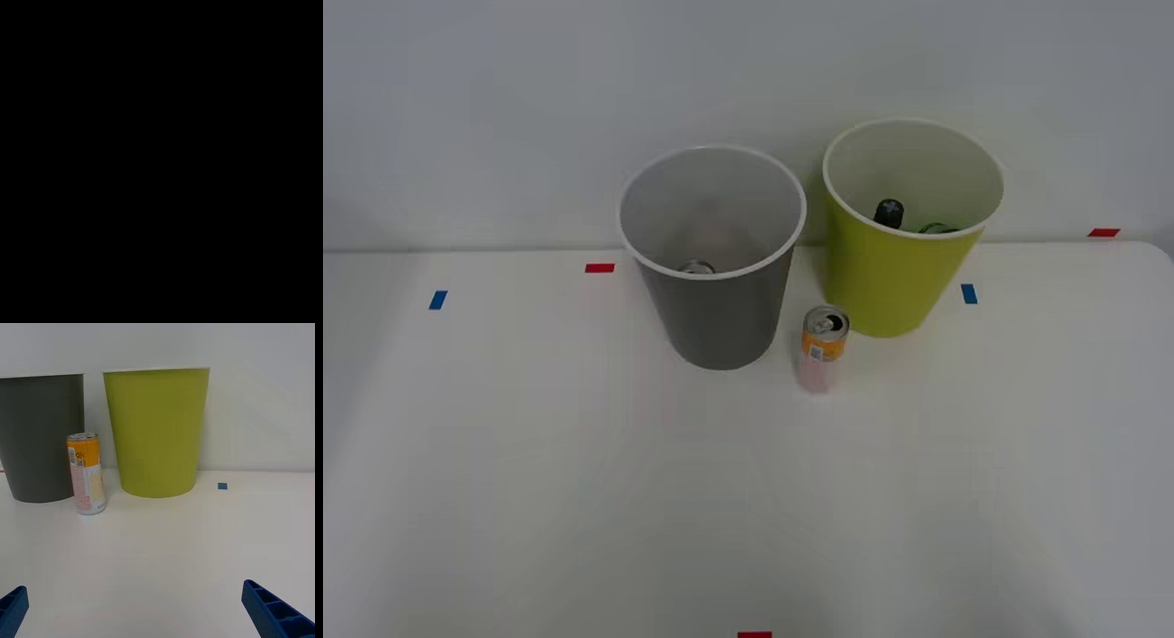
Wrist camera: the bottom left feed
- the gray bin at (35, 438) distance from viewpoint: 0.509 m
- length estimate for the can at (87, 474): 0.139 m
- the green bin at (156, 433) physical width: 0.170 m
